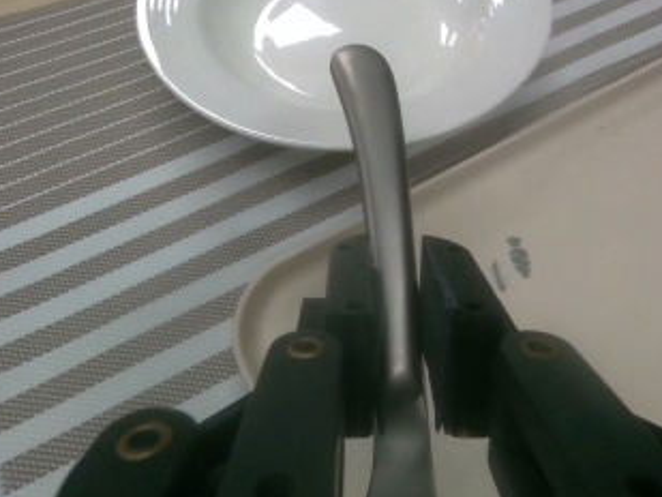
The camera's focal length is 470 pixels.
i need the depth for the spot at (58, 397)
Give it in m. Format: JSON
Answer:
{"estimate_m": 0.186}
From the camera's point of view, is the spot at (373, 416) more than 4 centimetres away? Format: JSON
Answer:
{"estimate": true}
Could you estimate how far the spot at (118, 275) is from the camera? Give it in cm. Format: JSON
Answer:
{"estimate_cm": 20.7}
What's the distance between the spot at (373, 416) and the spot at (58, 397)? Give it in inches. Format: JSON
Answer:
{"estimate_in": 6.2}
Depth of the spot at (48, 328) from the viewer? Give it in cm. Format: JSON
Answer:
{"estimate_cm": 19.8}
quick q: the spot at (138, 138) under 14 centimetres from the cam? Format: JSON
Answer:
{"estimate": false}
